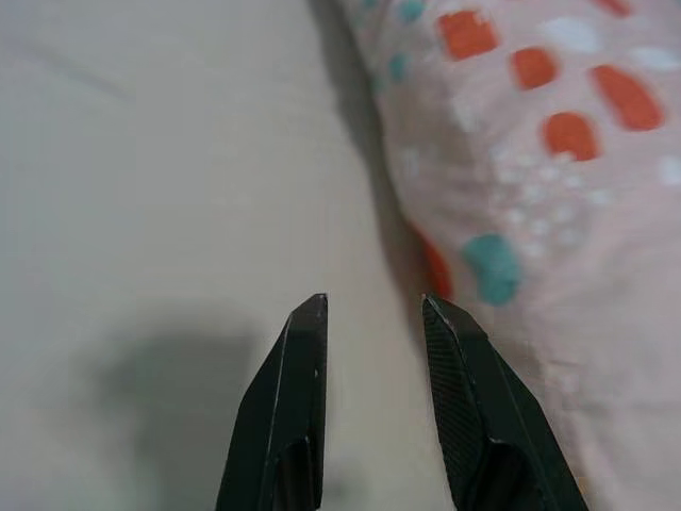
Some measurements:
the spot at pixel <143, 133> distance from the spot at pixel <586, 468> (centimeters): 27.6
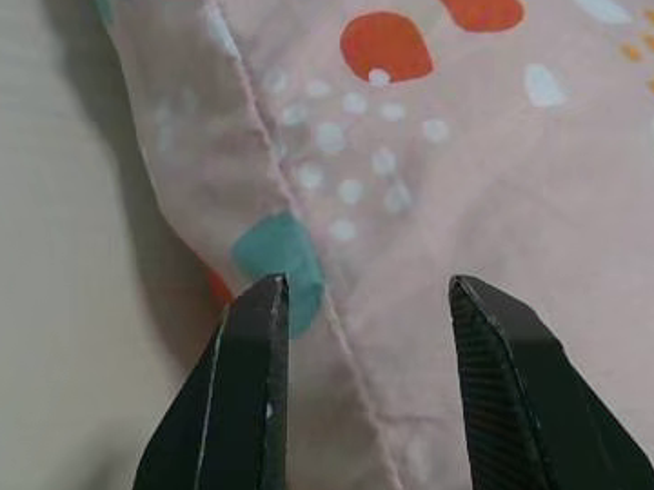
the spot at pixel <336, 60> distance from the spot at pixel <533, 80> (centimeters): 5.0
